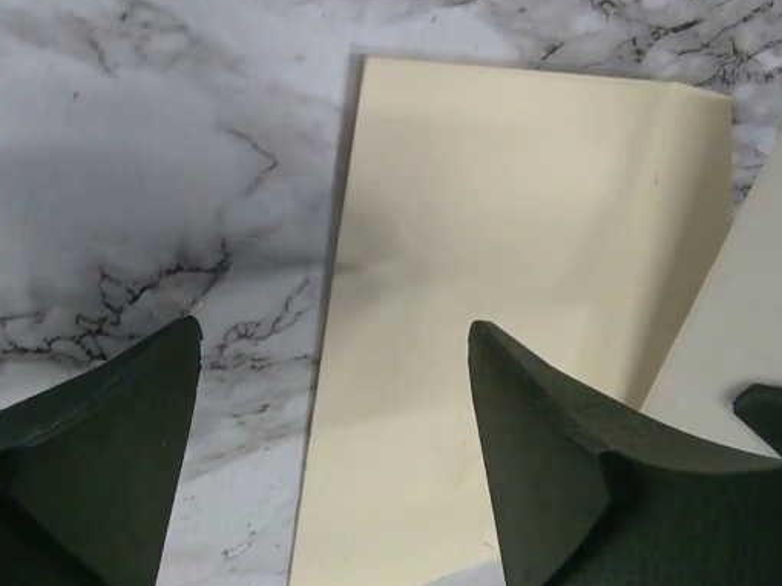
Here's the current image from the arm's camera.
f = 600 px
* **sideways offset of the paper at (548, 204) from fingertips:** 2.6 inches to the right
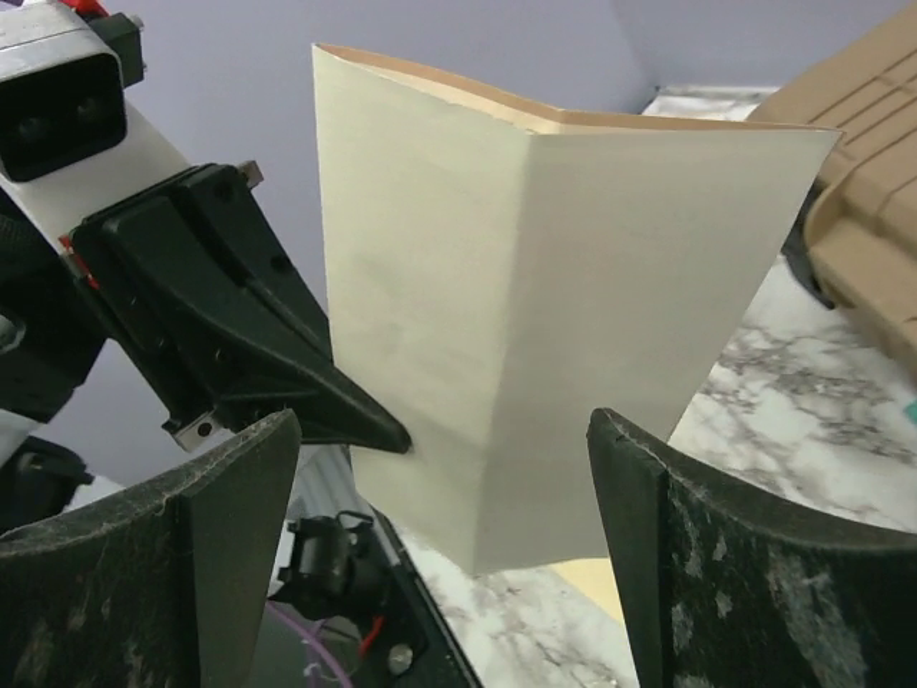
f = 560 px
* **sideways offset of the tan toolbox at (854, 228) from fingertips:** 9.5 inches to the right
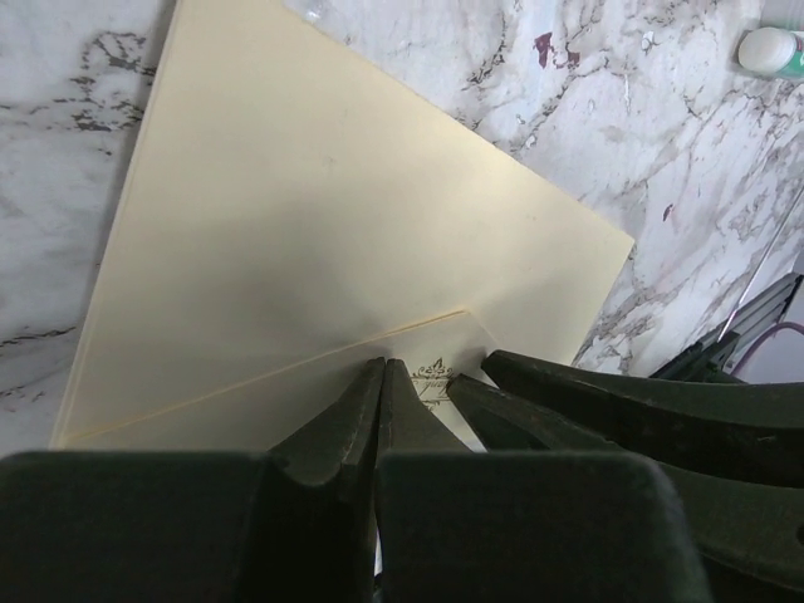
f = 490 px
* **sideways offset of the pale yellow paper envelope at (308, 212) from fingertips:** 0.6 inches to the left
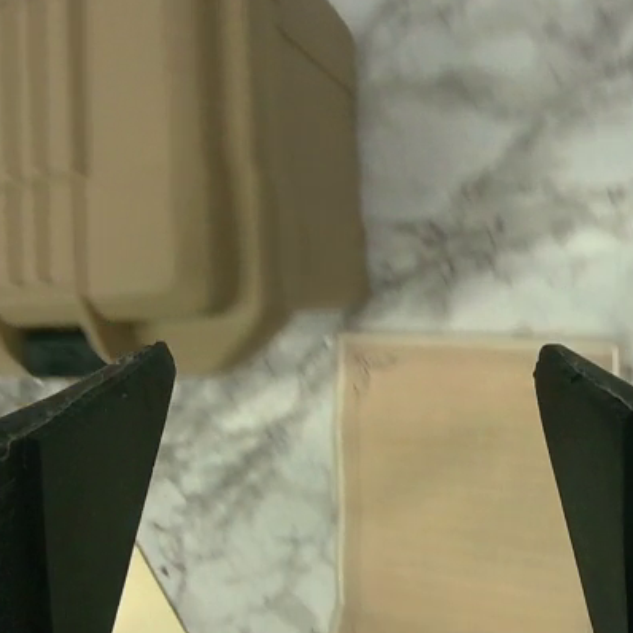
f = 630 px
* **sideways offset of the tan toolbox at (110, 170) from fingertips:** 4.0 inches to the left
